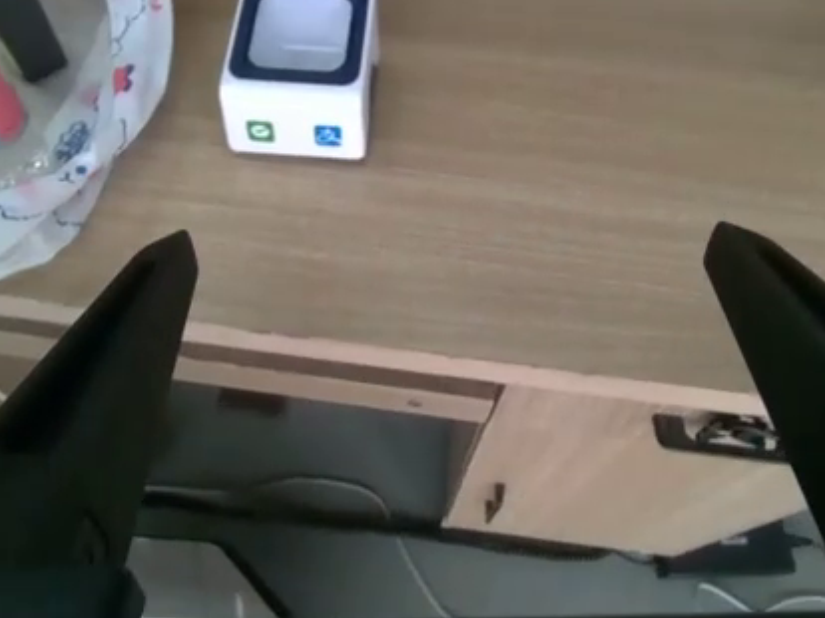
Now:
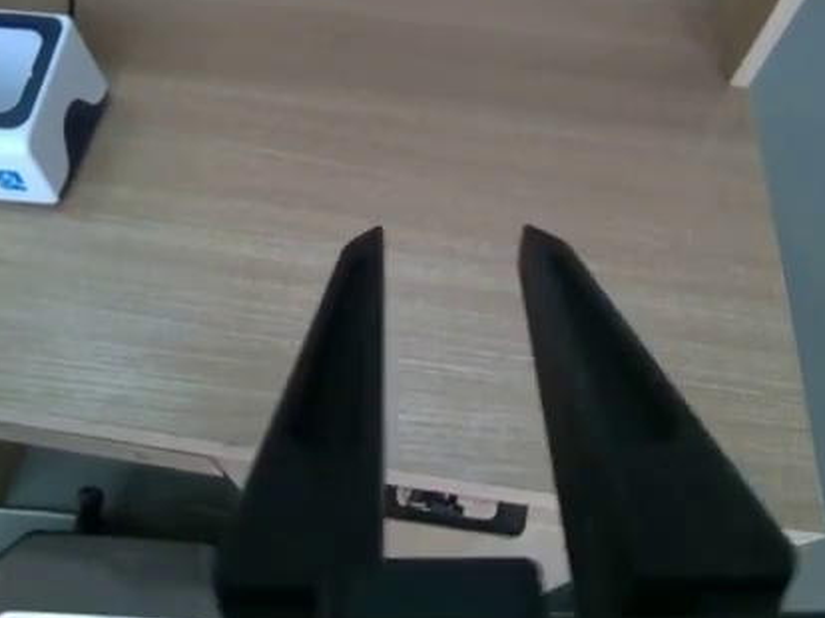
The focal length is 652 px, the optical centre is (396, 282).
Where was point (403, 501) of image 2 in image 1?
[693, 431]
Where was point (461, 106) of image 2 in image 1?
[705, 70]
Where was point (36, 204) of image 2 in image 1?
[343, 160]
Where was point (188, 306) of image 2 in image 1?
[508, 251]
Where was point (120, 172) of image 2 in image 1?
[408, 131]
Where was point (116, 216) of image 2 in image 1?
[416, 171]
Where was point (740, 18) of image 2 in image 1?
out of view
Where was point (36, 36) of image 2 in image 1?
[345, 1]
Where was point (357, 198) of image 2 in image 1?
[630, 153]
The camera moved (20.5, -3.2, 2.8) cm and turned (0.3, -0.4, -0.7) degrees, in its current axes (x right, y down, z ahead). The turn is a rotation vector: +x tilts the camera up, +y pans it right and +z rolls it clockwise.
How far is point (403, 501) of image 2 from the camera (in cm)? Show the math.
In image 1: (693, 431)
Lens distortion: small
Corrected for the turn = (693, 431) rotated by (-0.3, 0.4, 0.7) degrees = (697, 439)
Shift in x = 697 - 403 = 294 px
Pixels from centre = 697 - 396 = 301 px
Depth = (focal length × move right - pixels from centre × move ahead) / shift = (652 × 20.5 - 301 × 2.8) / 294 = (13366 - 842.8) / 294 = 12523.2 / 294 = 42.6 cm
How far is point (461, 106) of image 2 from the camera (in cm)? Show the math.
In image 1: (705, 70)
Lens distortion: small
Corrected for the turn = (705, 70) rotated by (-0.3, 0.4, 0.7) degrees = (713, 77)
Shift in x = 713 - 461 = 252 px
Pixels from centre = 713 - 396 = 317 px
Depth = (focal length × move right - pixels from centre × move ahead) / shift = (652 × 20.5 - 317 × 2.8) / 252 = (13366 - 887.6) / 252 = 12478.4 / 252 = 49.5 cm
